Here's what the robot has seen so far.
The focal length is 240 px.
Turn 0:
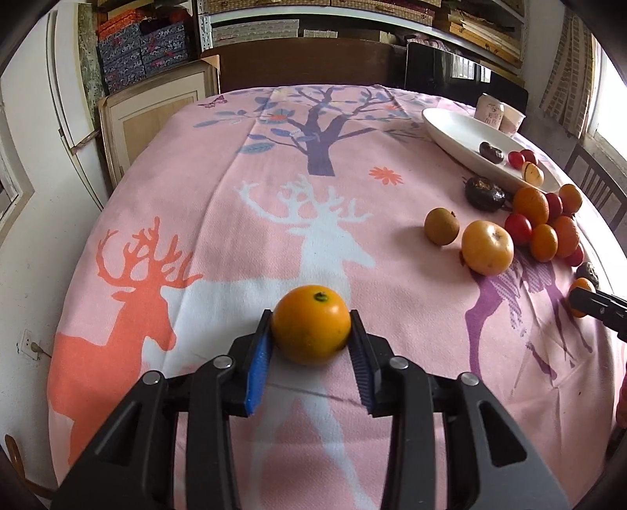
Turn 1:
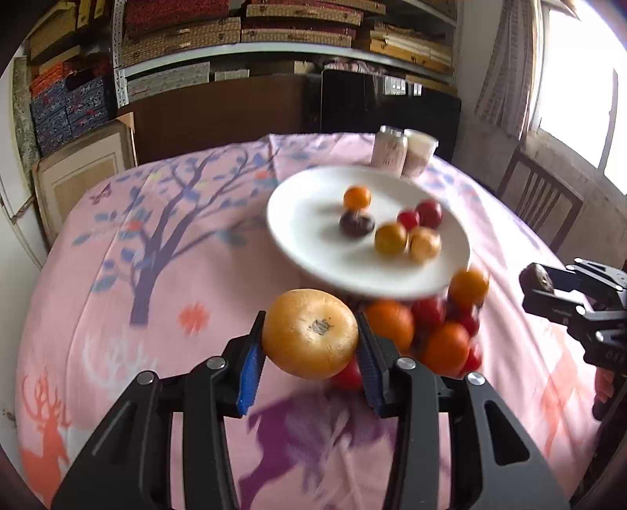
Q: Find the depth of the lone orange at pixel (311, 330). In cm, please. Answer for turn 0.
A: 9.6 centimetres
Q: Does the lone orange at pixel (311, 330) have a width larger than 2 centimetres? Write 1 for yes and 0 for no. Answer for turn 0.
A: 1
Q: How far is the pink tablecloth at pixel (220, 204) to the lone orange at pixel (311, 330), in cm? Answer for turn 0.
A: 12.9 centimetres
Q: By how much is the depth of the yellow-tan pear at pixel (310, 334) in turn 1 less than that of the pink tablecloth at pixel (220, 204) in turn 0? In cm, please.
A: 8.6 centimetres
